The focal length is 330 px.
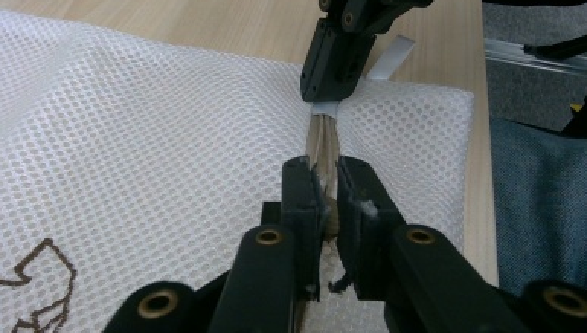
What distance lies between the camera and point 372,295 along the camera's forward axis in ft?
0.261

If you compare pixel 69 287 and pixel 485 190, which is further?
pixel 485 190

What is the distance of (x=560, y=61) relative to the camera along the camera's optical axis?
44.79 inches

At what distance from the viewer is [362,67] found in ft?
0.518

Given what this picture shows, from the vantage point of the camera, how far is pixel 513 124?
9.69 inches

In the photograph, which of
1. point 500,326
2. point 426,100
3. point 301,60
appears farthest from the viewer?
point 301,60

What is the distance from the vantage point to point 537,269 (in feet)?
0.670

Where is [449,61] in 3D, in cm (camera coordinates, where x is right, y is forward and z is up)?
(9.5, 19.8, 6.3)

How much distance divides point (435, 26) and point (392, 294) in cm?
19.5

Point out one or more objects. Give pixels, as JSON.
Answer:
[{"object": "white mesh laundry bag", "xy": [141, 130]}]

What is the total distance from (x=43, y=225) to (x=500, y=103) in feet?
4.079

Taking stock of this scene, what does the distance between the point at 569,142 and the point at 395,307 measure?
0.760 ft

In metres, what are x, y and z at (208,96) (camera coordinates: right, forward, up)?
(-0.045, 0.175, 0.037)

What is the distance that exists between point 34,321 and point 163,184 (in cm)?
6.8

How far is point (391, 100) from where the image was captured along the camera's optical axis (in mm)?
161

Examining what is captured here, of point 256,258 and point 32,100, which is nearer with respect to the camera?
point 256,258

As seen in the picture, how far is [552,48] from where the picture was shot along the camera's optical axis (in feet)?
3.747

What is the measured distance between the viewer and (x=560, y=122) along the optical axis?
1030 millimetres
